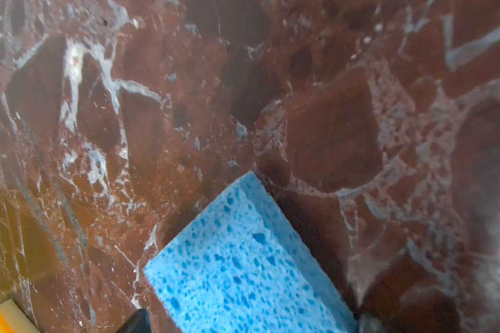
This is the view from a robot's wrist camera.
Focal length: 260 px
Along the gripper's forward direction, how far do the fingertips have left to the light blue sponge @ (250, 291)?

Approx. 0.9 centimeters

